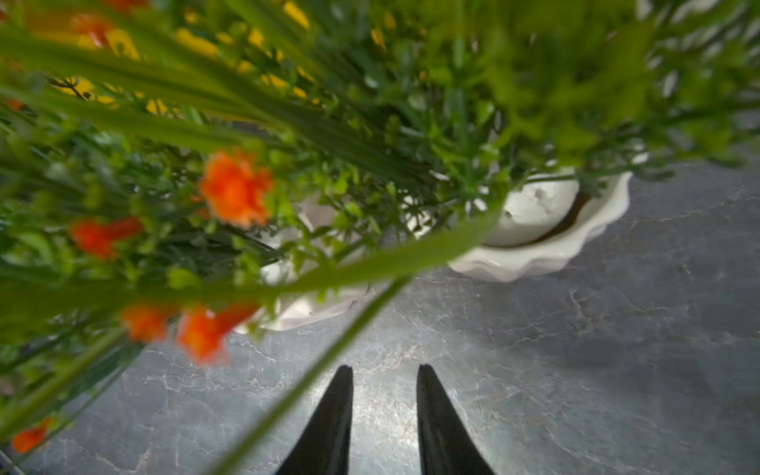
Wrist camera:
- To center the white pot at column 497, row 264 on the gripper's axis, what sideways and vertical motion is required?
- right 0.040 metres, up 0.036 metres
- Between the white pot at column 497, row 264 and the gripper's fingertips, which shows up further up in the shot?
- the white pot at column 497, row 264
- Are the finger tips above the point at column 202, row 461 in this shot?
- yes
